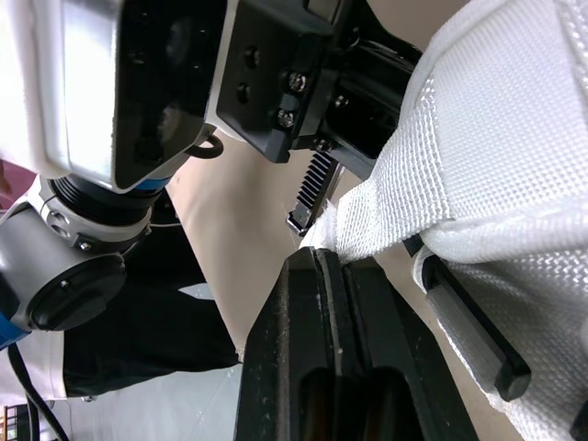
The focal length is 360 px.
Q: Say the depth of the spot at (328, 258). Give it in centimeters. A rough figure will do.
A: Its depth is about 8 centimeters.
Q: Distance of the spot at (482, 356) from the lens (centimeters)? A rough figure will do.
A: It's 7 centimeters away.
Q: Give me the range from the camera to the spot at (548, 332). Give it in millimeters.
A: The depth is 71 millimeters.
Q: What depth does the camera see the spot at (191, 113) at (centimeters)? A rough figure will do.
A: 9 centimeters or so.
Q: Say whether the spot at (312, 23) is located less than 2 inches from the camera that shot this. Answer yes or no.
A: no
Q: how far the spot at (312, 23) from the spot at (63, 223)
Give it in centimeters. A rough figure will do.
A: That's roughly 17 centimeters.
